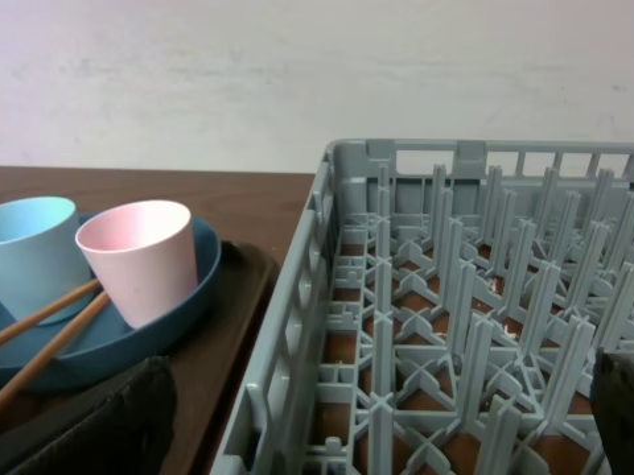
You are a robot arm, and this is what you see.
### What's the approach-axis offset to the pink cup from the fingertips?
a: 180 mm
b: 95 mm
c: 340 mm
a

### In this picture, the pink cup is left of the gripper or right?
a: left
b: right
a

